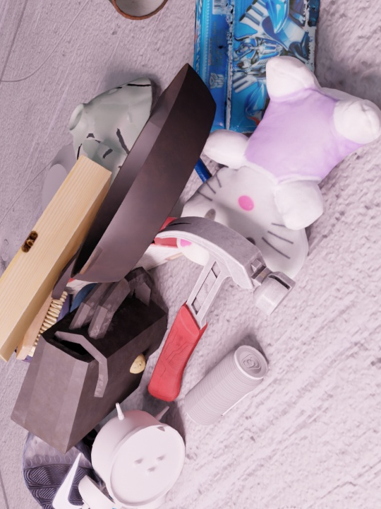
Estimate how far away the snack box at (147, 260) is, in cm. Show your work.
Edge pixels: (65, 285), (175, 217)
Real size parallel to the image plane: about 17.2 cm
Apparent size = sqrt((175 - 65)^2 + (285 - 217)^2) = 129 px
Focal length: about 650 px
Distance = focal length * real size / apparent size = 650 * 17.2 / 129 = 86.7 cm
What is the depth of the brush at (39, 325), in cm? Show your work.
Edge pixels: (67, 292), (16, 359)
Real size parallel to the image plane: about 11.6 cm
Apparent size = sqrt((67 - 16)^2 + (359 - 292)^2) = 84 px
Distance = focal length * real size / apparent size = 650 * 11.6 / 84 = 89.8 cm
